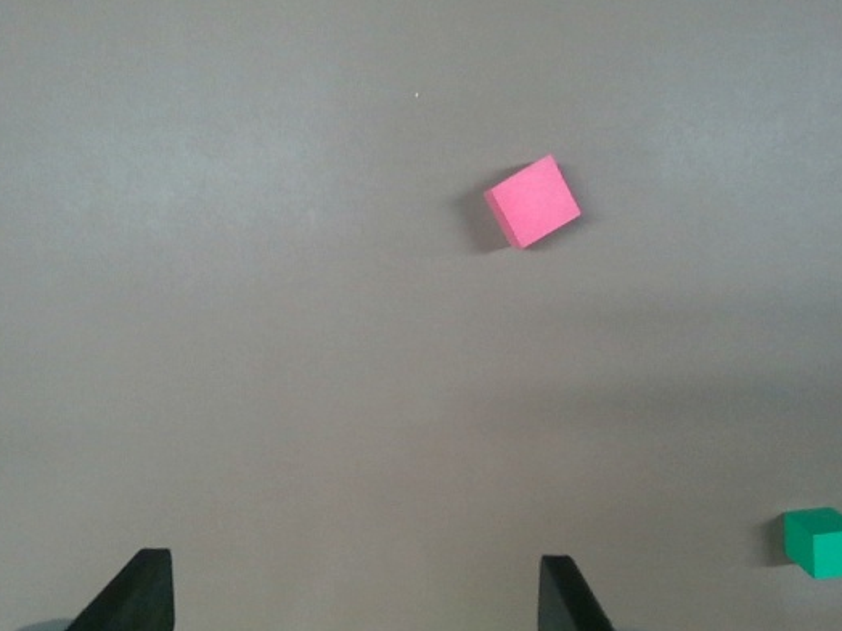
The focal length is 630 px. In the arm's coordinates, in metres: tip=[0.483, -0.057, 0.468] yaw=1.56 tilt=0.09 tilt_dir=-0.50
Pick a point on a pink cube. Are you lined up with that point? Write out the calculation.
Pink cube: at (531, 204)
Where the gripper would land: (405, 339)
Gap right in the picture ≈ 0.115 m
Gap up in the picture ≈ 0.127 m
Picture right, in the arm's axes = (cos(yaw), sin(yaw)) = (cos(1.56), sin(1.56)) = (0.011, 1.000)
Picture up, in the arm's axes = (-sin(yaw), cos(yaw)) = (-1.000, 0.011)
Move = gap right × picture right + gap up × picture up = 0.115 × (0.011, 1.000) + 0.127 × (-1.000, 0.011) = (-0.126, 0.116) m
Goal = tip + move = (0.483, -0.057) + (-0.126, 0.116) = (0.357, 0.059) m
Distance to move = √((-0.126)² + 0.116²) = 0.171 m
Lined up (within 0.02 m)? 0.171 ≥ 0.02, so no
